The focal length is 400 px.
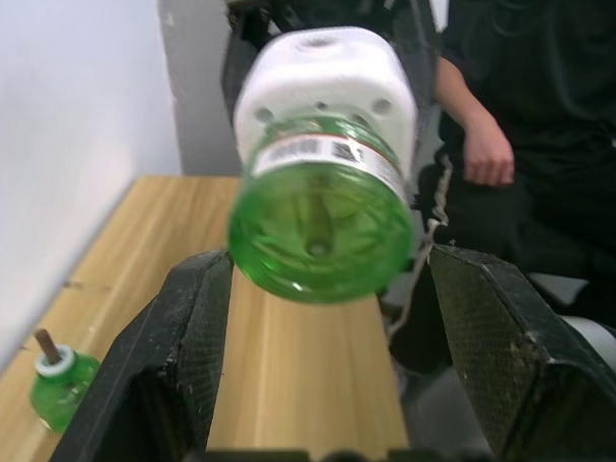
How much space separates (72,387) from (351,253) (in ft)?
0.759

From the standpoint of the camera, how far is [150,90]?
1.885 feet

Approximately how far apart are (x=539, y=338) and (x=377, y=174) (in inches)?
1.81

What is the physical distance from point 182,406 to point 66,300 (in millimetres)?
346

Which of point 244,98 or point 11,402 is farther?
point 11,402

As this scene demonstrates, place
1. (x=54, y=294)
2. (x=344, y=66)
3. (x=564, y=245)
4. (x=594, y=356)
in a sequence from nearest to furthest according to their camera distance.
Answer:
(x=594, y=356), (x=344, y=66), (x=54, y=294), (x=564, y=245)

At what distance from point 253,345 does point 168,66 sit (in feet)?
1.632

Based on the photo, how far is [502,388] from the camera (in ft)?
0.229

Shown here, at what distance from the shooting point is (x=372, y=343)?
0.327m

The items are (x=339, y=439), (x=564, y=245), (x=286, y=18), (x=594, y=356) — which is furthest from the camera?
(x=564, y=245)

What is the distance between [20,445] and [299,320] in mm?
207

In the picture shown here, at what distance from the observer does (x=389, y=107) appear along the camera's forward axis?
0.110 meters

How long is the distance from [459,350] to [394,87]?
0.069m

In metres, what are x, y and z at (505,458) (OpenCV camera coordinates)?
(0.033, 0.039, 0.068)

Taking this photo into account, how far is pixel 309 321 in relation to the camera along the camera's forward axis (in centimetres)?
34.3

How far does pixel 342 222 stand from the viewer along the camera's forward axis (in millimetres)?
94

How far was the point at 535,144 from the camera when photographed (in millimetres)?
886

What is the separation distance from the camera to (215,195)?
0.495 meters

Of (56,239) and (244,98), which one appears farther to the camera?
(56,239)

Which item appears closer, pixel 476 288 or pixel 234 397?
pixel 476 288

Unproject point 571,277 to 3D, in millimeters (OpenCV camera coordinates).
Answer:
(575, 102, 880)

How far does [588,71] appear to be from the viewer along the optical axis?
84.3cm

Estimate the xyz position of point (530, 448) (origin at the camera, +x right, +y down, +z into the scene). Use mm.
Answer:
(36, 36, 66)
